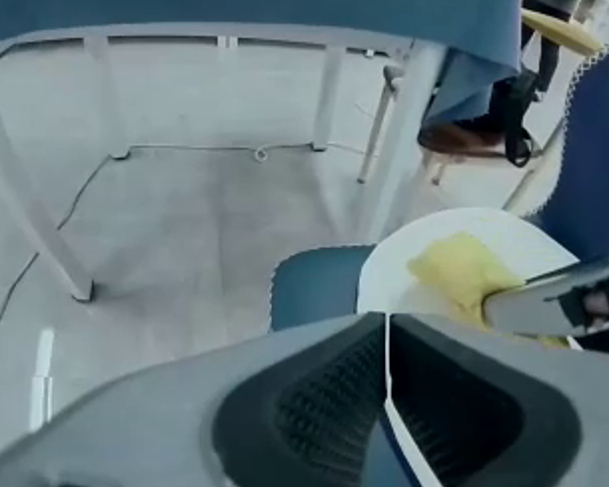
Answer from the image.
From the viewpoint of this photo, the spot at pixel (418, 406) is 9.7 cm away.
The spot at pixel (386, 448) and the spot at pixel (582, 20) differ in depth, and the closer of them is the spot at pixel (386, 448).
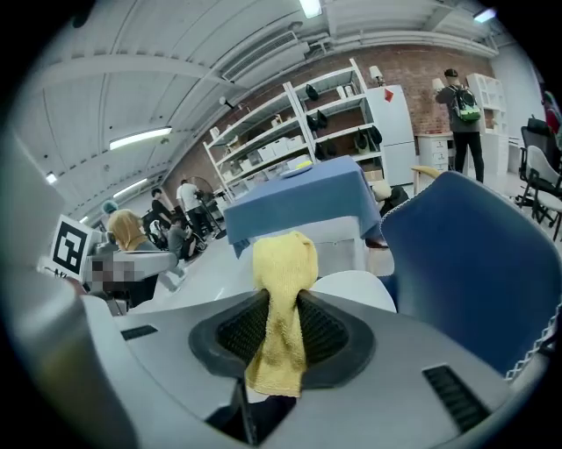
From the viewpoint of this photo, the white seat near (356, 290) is 40.8 cm away.
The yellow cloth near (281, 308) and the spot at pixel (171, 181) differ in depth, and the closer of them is the yellow cloth near (281, 308).
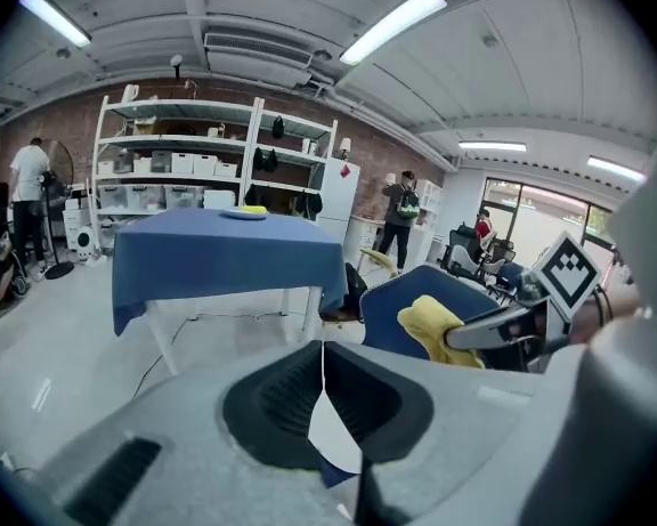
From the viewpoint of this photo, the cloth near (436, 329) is 18.6 cm away.
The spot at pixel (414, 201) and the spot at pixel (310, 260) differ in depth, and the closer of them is the spot at pixel (310, 260).
